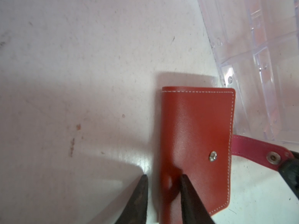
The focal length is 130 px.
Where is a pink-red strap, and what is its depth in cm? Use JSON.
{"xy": [254, 145], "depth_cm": 11.6}
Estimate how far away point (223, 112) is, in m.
0.11
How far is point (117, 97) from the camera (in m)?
0.08
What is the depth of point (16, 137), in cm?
6.2
